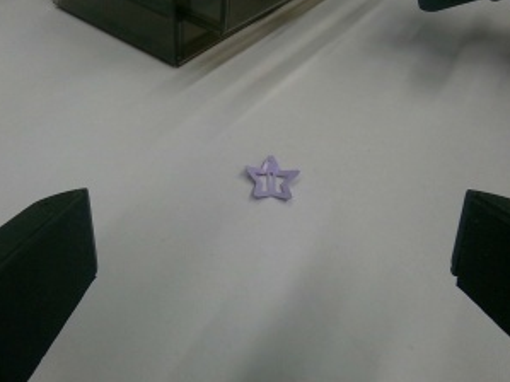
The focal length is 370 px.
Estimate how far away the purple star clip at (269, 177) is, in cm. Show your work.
Real size: about 2.5 cm
Opposite edges: (247, 176), (293, 179)
Apparent size = sqrt((293 - 247)^2 + (179 - 176)^2) = 46 px
Distance from the camera = focal length * real size / apparent size = 370 * 2.5 / 46 = 20.1 cm
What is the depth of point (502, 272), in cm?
7.4
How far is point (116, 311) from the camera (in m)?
0.146
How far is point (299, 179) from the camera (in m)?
0.201
